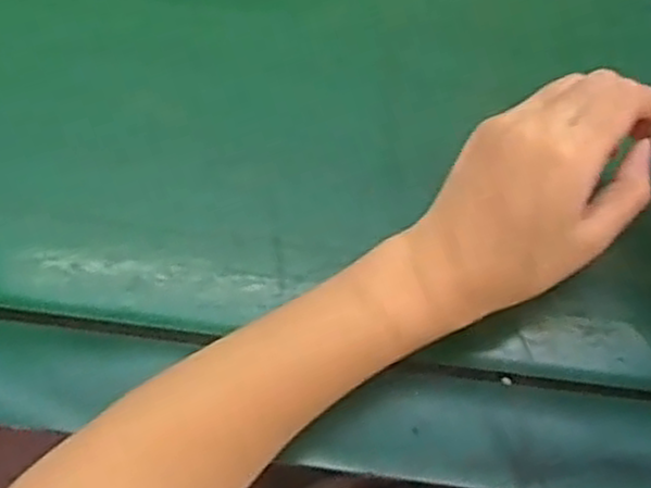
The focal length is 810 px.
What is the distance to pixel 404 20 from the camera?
17.51 inches

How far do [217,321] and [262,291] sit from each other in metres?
0.027

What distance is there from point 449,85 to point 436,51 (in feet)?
0.071

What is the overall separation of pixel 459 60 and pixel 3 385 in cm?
28.4

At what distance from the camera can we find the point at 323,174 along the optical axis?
43.5 centimetres

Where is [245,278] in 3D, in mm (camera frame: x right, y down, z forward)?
(-40, 18, 427)

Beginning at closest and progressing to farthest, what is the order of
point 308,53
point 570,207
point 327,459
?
point 570,207, point 327,459, point 308,53

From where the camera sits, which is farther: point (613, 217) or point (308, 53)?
point (308, 53)

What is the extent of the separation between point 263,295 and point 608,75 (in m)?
0.201

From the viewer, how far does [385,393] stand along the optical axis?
0.387 metres

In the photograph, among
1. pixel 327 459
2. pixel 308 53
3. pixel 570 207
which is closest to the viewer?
pixel 570 207

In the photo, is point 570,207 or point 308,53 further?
point 308,53

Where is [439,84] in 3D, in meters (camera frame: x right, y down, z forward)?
(0.063, -0.086, 0.430)

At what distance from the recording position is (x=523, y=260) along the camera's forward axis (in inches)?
12.68

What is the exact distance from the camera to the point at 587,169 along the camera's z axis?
31.4 centimetres

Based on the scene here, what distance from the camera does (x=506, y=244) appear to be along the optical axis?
324mm

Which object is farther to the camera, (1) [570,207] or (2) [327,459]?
(2) [327,459]

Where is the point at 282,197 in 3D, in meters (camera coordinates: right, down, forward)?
(-0.022, -0.025, 0.438)

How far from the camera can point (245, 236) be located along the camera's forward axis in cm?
43.5

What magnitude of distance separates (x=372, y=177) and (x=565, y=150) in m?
0.133

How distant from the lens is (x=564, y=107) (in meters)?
0.324

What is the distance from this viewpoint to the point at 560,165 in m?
0.314

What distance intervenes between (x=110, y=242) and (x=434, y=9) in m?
0.219
